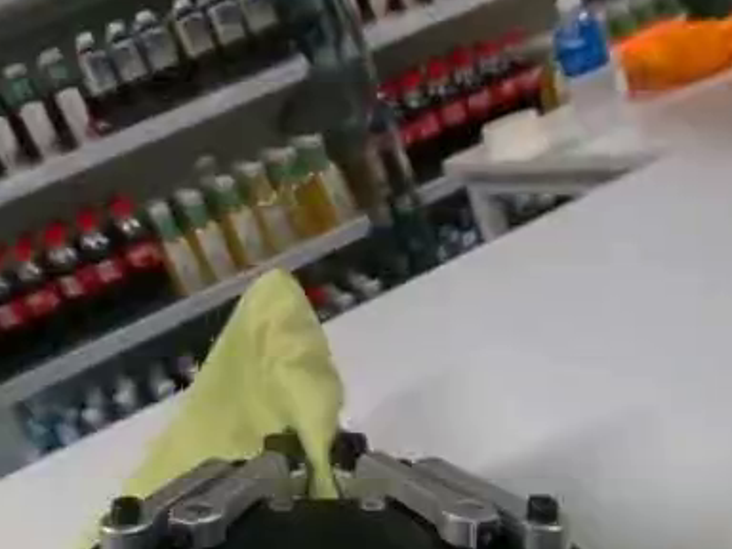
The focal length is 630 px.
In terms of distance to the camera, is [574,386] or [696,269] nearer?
[574,386]

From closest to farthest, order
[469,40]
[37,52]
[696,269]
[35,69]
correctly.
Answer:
1. [696,269]
2. [35,69]
3. [37,52]
4. [469,40]

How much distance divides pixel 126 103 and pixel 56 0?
27.5 centimetres

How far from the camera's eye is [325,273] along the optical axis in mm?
1578

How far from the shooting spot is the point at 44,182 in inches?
45.70

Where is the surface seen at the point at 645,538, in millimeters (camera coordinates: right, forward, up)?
(106, 255, -101)

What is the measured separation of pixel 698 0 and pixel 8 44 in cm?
165.1

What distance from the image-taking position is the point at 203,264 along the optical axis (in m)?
1.292

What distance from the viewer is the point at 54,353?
1186 millimetres

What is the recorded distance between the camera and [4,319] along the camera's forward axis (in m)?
1.143

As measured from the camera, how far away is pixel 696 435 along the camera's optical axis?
0.992 feet

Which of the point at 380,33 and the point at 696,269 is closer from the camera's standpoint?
the point at 696,269

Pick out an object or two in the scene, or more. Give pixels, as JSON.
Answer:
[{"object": "yellow-green cloth", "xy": [248, 387]}]

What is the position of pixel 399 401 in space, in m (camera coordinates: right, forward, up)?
(0.021, 0.427, -0.085)

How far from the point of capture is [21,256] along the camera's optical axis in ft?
3.855

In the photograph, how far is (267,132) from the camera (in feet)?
5.391

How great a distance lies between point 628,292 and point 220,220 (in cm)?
99.2

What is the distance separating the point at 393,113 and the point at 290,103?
1.094 ft
